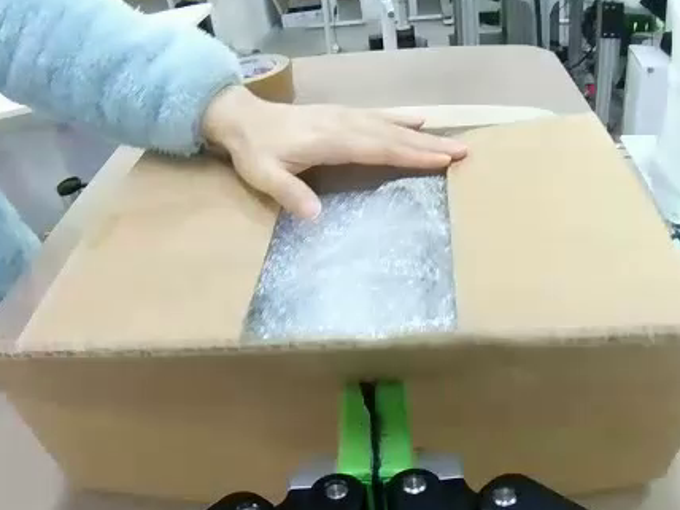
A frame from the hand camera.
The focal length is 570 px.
Q1. Please report the distance between the lens and the bubble wrap @ 361,267.
A: 31.0 centimeters B: 15.8 centimeters C: 60.6 centimeters D: 118.6 centimeters
A1. A

Q2. Of point 585,474 and point 642,7, is the latter farther from the camera?
A: No B: Yes
A2. B

Q3. Of the box @ 575,234 and point 612,436, which is a longer way from the camera?
A: point 612,436 B: the box @ 575,234
A3. B

Q4. I want to know how far point 450,134 is from the camera.
A: 24.3 centimeters B: 39.5 centimeters
A4. B

